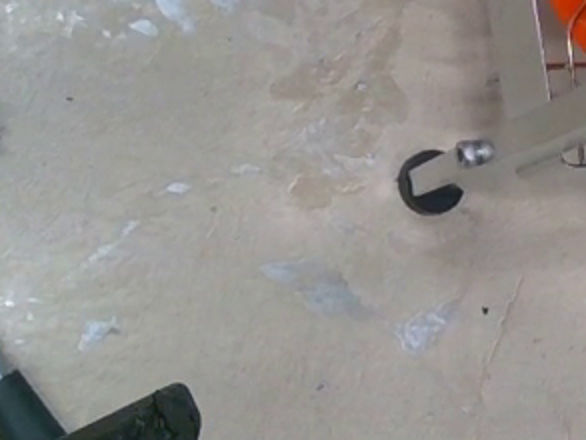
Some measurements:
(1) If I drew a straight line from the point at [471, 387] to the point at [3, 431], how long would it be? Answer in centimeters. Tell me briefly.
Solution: Estimated: 15.0 cm.
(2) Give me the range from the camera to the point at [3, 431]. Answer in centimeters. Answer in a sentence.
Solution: It's 27.0 cm away.
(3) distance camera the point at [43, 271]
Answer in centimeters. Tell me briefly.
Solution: Around 28.6 cm.
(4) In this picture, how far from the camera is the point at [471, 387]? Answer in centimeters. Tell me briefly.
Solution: Around 31.0 cm.
